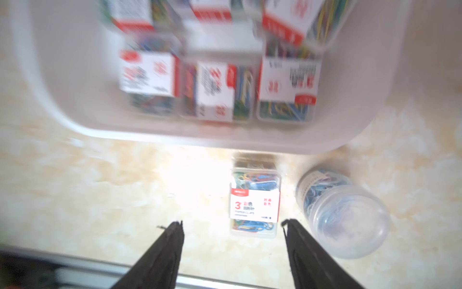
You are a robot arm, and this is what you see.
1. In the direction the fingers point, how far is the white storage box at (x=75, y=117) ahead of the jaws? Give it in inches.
2.2 inches
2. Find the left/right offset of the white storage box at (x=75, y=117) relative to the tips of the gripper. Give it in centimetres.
left: 12.2 centimetres
